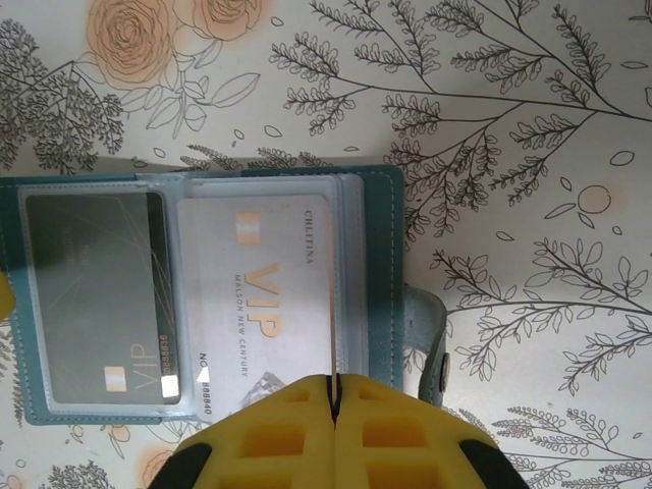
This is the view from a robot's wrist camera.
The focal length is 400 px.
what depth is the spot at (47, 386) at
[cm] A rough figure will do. Its depth is about 16 cm.
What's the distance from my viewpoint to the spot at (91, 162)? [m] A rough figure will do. Estimated at 0.16 m.
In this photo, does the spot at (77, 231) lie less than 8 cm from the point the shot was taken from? No.
